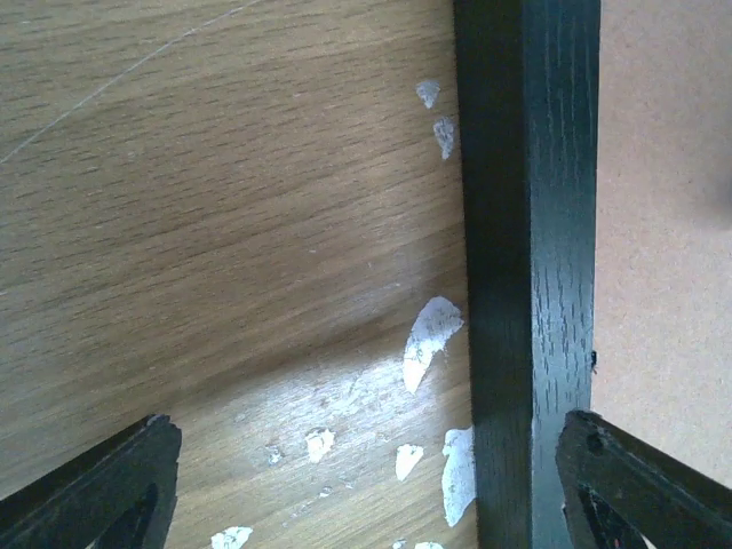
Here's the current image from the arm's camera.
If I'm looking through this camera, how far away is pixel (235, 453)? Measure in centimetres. About 11.0 cm.
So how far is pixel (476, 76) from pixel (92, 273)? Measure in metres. About 0.092 m.
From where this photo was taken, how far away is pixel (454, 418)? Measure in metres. About 0.129 m.
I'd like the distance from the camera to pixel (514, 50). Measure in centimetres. About 8.7 cm.
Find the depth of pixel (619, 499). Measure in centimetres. About 7.2 cm.
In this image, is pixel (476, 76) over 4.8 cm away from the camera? Yep.
